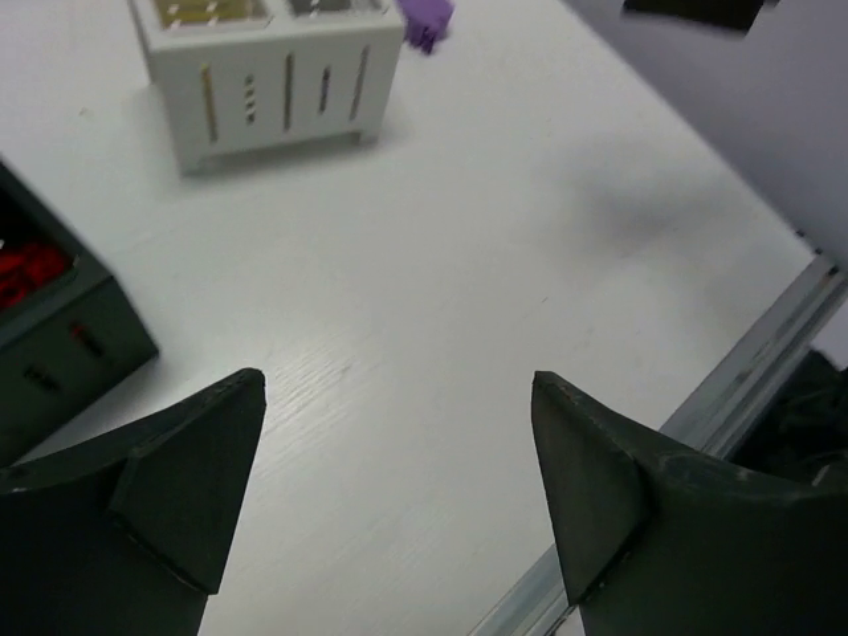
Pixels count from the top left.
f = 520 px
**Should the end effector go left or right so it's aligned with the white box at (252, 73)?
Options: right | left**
left

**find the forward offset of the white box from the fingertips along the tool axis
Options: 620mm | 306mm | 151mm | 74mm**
306mm

